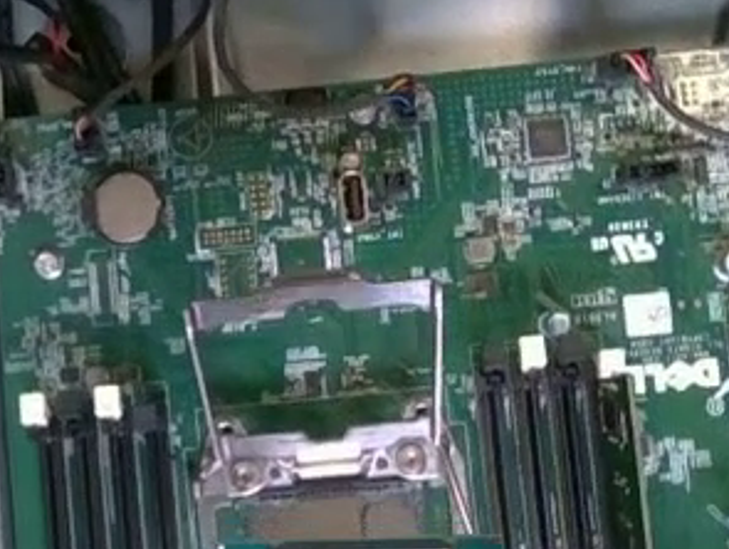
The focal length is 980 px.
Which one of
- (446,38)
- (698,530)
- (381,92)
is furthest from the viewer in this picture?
(446,38)

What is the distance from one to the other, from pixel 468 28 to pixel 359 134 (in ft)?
0.171

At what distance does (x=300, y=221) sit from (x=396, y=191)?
0.096 ft

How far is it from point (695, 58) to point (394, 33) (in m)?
0.089

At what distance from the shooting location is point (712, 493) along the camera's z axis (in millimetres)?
285

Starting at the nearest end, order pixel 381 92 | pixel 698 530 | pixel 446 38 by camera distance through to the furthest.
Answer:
pixel 381 92 → pixel 698 530 → pixel 446 38

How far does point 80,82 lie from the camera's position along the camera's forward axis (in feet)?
0.895

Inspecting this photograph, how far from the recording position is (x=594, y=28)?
30.7cm

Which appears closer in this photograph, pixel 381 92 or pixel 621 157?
pixel 381 92

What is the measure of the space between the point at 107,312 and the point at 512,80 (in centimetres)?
13.7

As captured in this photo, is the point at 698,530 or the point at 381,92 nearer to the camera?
the point at 381,92

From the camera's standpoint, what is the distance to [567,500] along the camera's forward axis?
0.912ft

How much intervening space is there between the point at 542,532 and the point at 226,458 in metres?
0.091

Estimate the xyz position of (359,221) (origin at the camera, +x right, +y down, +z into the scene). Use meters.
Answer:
(-0.002, -0.015, 0.276)

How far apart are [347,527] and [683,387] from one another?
104 mm

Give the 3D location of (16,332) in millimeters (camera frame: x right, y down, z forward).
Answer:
(-102, 17, 278)

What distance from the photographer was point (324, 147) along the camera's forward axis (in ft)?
0.938

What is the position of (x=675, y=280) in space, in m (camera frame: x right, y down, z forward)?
(0.089, 0.002, 0.288)

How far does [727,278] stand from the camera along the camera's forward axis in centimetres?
28.6

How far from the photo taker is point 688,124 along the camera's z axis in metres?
0.282

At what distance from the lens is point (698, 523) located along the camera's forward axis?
28.4cm

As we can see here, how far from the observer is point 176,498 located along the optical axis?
0.275 metres

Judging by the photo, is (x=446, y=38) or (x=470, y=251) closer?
(x=470, y=251)
